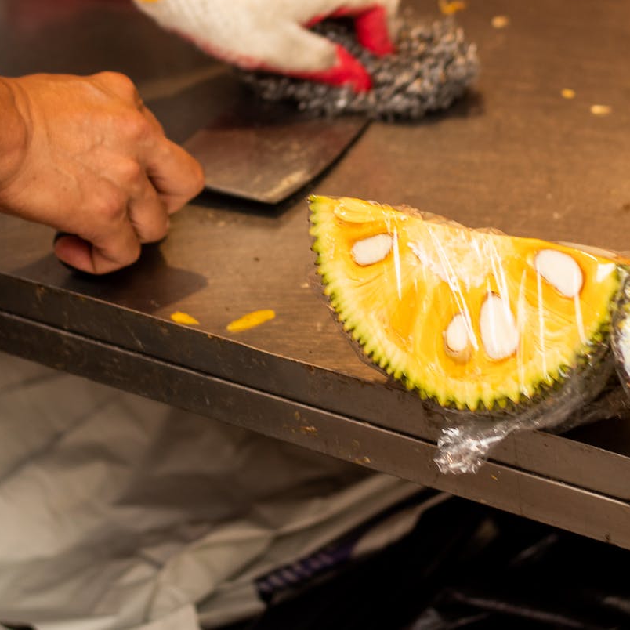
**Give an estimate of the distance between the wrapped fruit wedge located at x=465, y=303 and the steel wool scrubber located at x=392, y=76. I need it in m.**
Somewhere around 0.266 m.

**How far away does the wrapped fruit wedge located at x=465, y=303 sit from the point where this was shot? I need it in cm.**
85.3 cm or so.

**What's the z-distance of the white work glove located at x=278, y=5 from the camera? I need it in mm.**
Maybe 1084 mm.

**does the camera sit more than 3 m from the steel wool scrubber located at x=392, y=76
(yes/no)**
No.

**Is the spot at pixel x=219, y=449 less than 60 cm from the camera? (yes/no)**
No.

